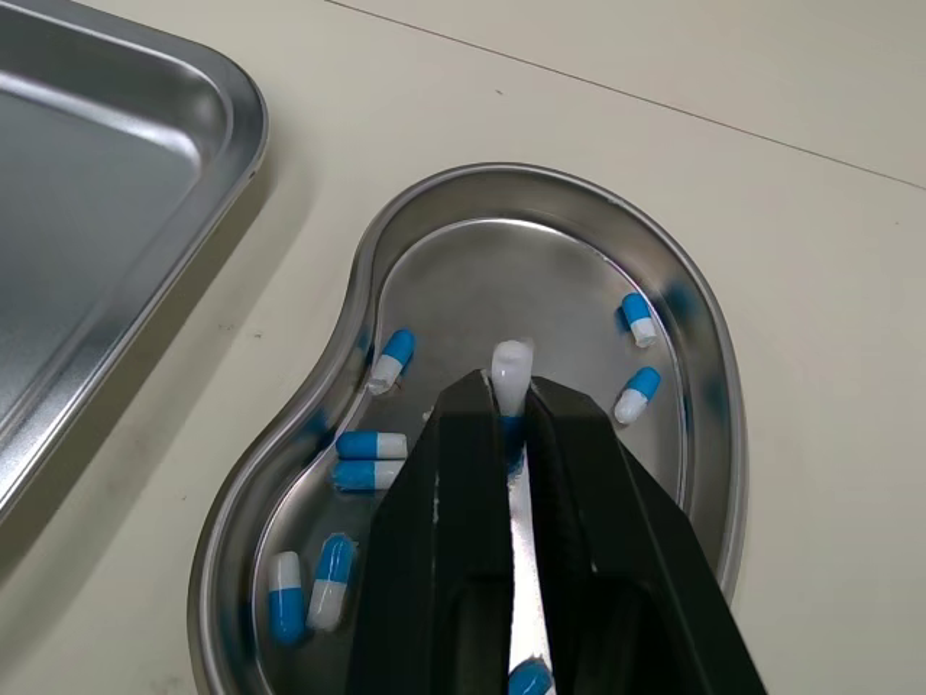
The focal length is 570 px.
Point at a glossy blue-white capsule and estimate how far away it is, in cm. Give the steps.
Pixel: (397, 354)
Endpoints: (373, 394), (408, 332)
Span in the image = √((408 − 373)² + (394 − 332)²) = 71 px
Actual span ≈ 2.1 cm
Depth = focal length × actual span ÷ span in the image = 570 × 2.1 ÷ 71 = 16.9 cm
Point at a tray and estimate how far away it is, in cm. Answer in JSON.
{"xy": [486, 254], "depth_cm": 19.0}
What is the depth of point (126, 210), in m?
0.184
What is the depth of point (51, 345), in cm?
16.0
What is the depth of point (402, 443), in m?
0.152
